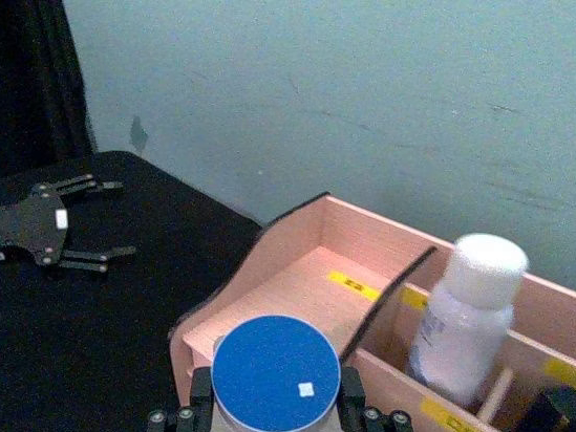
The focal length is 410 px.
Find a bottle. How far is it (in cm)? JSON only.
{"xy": [467, 319], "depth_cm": 21.6}
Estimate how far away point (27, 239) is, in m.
0.327
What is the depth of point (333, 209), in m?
0.377
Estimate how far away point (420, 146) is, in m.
0.380
